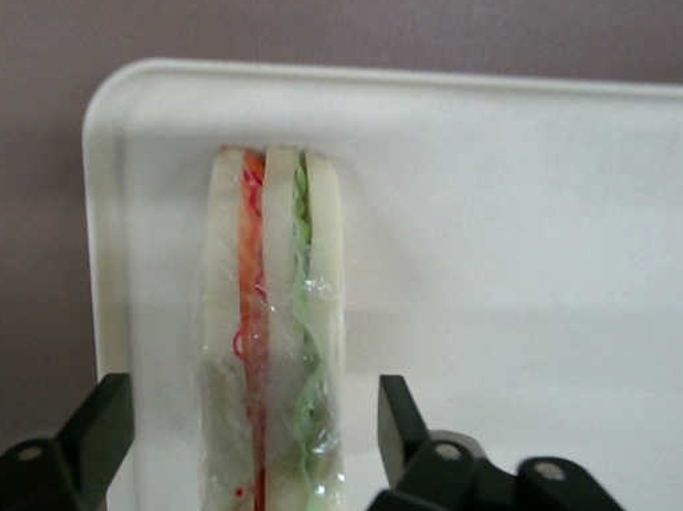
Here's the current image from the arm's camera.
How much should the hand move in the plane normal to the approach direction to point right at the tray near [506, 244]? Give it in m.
0.101 m to the right; 0.034 m up

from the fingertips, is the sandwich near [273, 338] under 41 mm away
yes

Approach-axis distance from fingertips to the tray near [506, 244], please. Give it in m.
approximately 0.060 m

